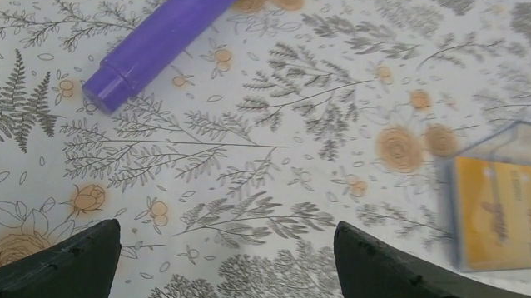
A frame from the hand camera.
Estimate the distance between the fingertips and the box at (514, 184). about 25.6 cm
